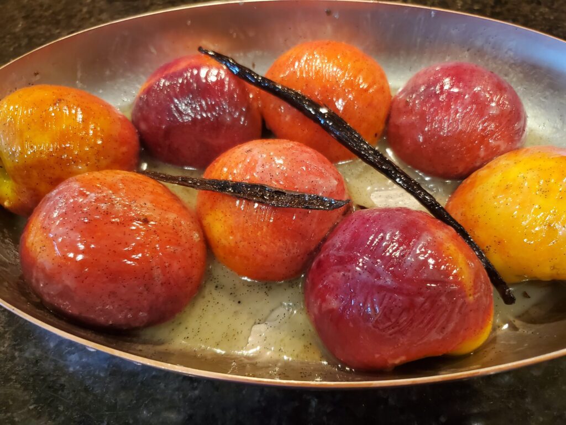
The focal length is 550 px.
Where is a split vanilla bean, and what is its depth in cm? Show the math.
Position in the image: (363, 154)
Endpoints: (201, 47), (513, 296)
Size in the image = √((513 - 201)² + (296 - 47)²) = 399 px
Physical size ≈ 15.5 cm
Depth = focal length × physical size / size in the image = 550 × 15.5 / 399 = 21.4 cm
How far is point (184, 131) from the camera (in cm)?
22.7
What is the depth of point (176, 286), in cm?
19.5
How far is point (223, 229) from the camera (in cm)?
20.0
